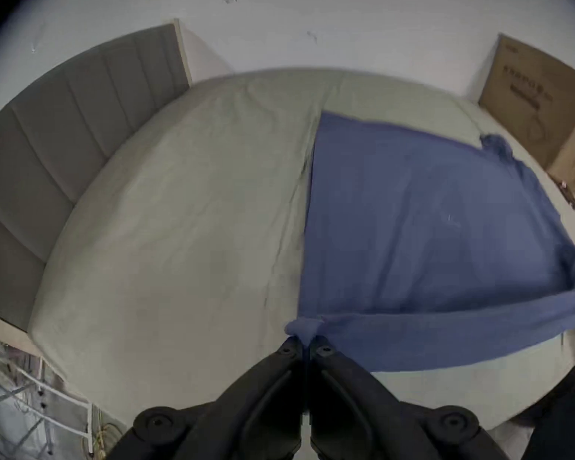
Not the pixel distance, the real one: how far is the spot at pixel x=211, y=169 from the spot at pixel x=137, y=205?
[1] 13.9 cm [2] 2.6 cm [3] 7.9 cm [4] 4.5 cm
1
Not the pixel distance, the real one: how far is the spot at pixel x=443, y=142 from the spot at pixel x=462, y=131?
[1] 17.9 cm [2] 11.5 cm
1
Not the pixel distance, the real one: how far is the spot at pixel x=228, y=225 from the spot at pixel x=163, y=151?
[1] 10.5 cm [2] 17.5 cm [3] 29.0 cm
3
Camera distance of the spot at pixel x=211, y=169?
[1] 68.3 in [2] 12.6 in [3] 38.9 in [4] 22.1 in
2
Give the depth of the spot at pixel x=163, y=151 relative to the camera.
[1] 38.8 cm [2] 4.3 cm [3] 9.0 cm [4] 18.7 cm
1
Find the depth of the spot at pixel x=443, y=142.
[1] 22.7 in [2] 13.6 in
2
